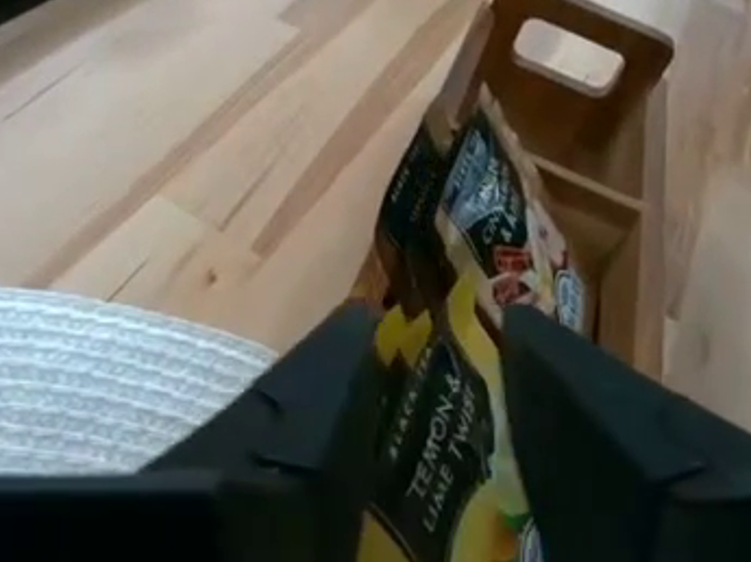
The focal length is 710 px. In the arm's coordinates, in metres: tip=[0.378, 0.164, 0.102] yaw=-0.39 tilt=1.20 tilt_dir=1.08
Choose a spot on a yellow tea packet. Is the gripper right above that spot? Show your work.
Yellow tea packet: pixel (438, 417)
Where the gripper would land: (406, 429)
Gap right in the image ≈ 0.007 m
Gap up in the image ≈ 0.004 m
Image right, in the arm's axes = (cos(yaw), sin(yaw)) = (cos(-0.39), sin(-0.39)) = (0.925, -0.380)
Image up, in the arm's axes = (-sin(yaw), cos(yaw)) = (0.380, 0.925)
Move = gap right · image right + gap up · image up = 0.007 · (0.925, -0.380) + 0.004 · (0.380, 0.925) = (0.008, 0.001) m
Target = tip + move = (0.378, 0.164) + (0.008, 0.001) = (0.386, 0.165) m
Distance to move = √(0.008² + 0.001²) = 0.008 m
Lined up (within 0.02 m)? 0.008 < 0.02, so yes
